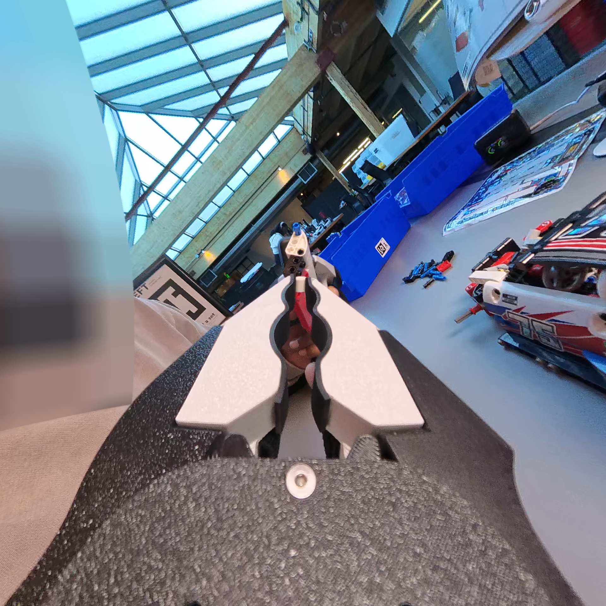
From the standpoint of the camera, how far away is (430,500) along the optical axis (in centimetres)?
4.7

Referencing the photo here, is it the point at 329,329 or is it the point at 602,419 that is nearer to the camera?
the point at 329,329

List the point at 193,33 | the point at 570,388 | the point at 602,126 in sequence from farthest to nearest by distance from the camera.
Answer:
the point at 193,33, the point at 602,126, the point at 570,388

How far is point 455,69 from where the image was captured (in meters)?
4.348

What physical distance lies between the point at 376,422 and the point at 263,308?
0.200 feet

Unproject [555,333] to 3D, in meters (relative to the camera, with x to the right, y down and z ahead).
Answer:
(0.139, 0.017, 0.140)

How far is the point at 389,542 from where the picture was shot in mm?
42

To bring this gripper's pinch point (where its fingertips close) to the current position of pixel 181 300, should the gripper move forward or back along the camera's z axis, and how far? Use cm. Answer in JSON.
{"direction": "forward", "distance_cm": 68.8}

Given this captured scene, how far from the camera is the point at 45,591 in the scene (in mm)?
40

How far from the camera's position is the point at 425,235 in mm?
510

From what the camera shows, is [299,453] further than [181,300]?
No

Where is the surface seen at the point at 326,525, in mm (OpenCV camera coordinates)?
(4, 38, 44)

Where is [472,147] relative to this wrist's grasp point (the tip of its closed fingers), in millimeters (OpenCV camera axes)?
(380, -333, 416)

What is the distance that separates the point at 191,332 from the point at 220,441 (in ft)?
1.338

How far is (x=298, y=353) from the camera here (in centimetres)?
31.6

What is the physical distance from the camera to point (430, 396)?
0.070 metres

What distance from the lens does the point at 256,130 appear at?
190.81 inches

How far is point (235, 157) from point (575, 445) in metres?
5.836

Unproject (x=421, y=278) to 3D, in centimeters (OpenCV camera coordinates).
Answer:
(17.7, -3.7, 38.2)

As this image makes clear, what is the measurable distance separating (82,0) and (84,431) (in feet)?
18.207

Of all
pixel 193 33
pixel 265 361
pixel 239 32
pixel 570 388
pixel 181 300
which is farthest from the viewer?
pixel 239 32

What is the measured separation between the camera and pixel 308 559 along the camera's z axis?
0.040 meters

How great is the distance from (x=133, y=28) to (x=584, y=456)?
6.136 meters

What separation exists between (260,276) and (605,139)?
10.233 ft

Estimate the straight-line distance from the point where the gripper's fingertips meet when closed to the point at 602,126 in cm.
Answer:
46.6

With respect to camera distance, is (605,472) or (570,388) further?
(570,388)

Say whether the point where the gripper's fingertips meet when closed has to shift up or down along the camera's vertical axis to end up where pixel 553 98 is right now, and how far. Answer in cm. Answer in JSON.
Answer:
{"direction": "up", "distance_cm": 44.6}
